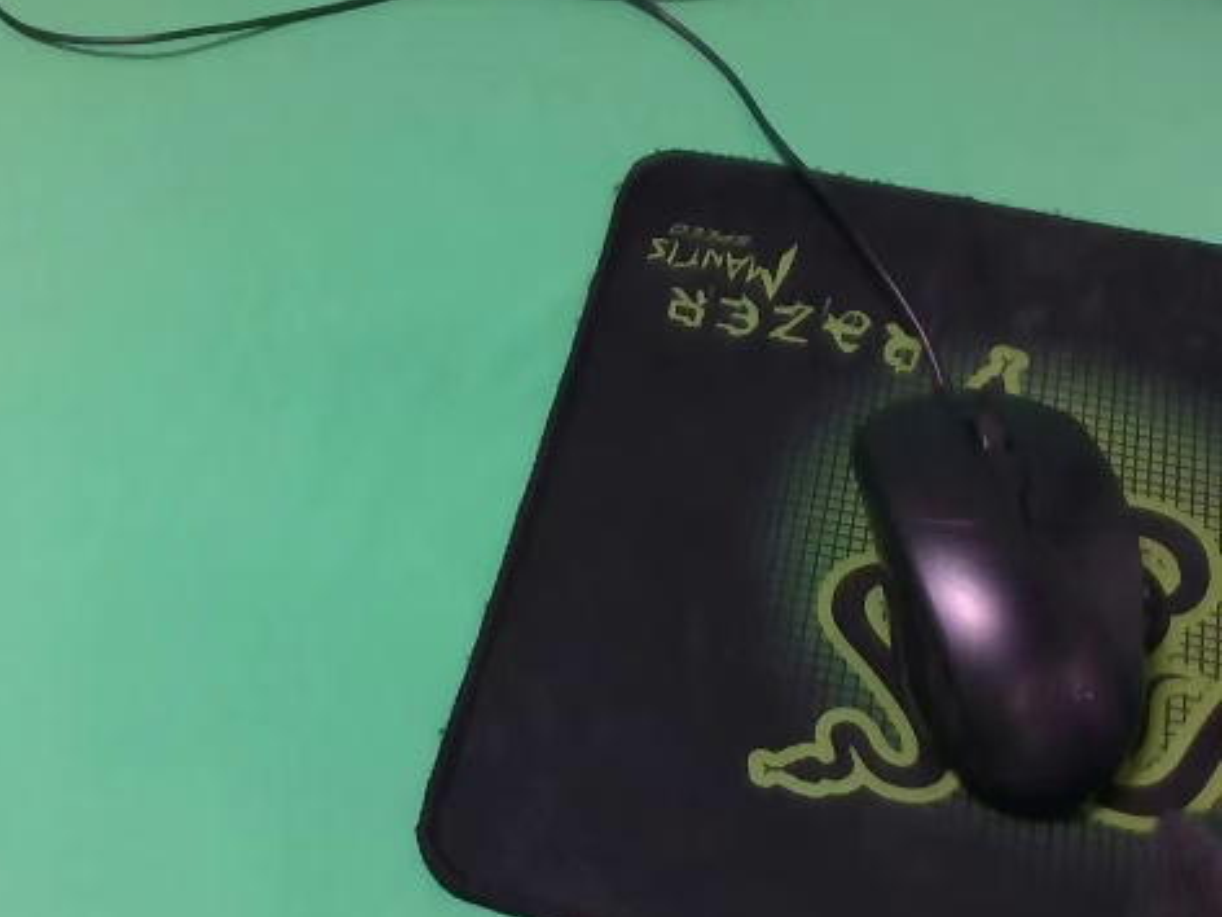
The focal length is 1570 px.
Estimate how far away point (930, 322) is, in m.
0.447
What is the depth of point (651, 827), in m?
0.368
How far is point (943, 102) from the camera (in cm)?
49.7
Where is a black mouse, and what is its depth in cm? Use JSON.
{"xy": [1008, 602], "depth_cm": 35.9}
